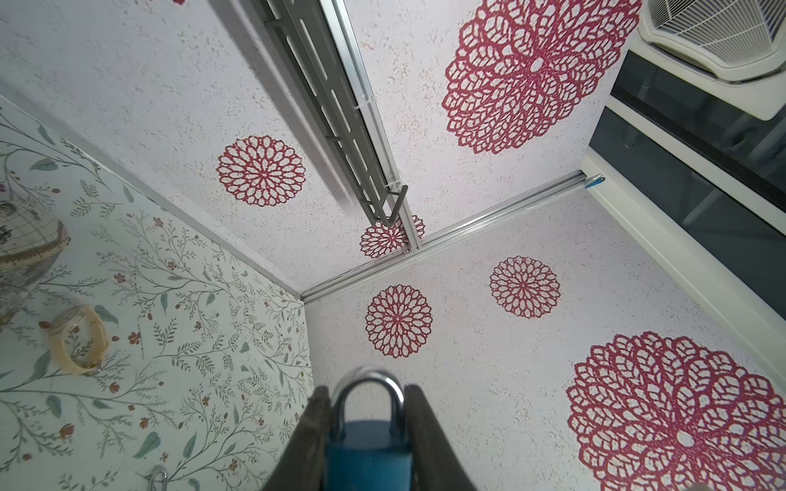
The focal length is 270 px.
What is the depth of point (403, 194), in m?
0.630
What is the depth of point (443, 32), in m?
0.448
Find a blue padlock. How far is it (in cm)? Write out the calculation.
Location: (369, 447)
Edges: (330, 429), (405, 429)
Size in pixels = 405 - 330 = 75 px
Actual size: about 1.9 cm
Distance from the camera = focal length * actual size / size in pixels = 270 * 1.9 / 75 = 6.8 cm
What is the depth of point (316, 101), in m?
0.393
